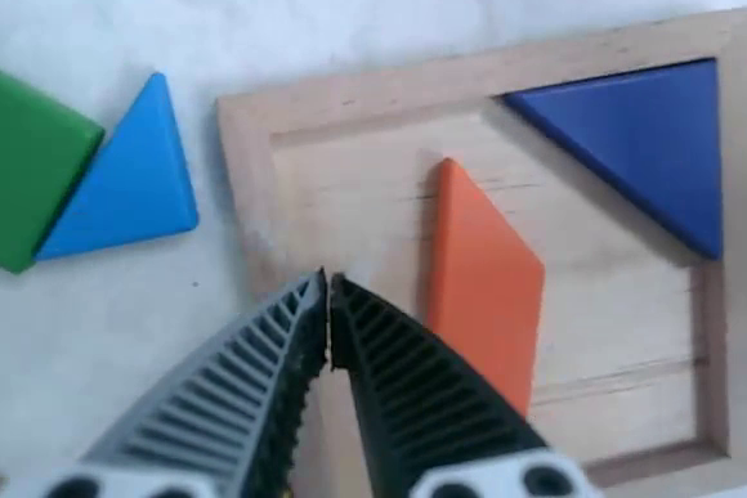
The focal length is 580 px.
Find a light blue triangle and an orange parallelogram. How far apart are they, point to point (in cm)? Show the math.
Light blue triangle: pixel (129, 183), depth ≈ 12.3 cm
Orange parallelogram: pixel (484, 281), depth ≈ 13.9 cm
Offset in the image plane ≈ 8.2 cm
Depth offset = 13.9 - 12.3 = 1.6 cm
Total distance = √(offset in the image plane² + depth offset²) = √(8.2² + 1.6²) = 8.4 cm
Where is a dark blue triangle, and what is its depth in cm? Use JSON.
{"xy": [644, 146], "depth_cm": 13.6}
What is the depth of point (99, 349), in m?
0.136
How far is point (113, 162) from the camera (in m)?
0.122
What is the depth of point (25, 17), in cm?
12.4
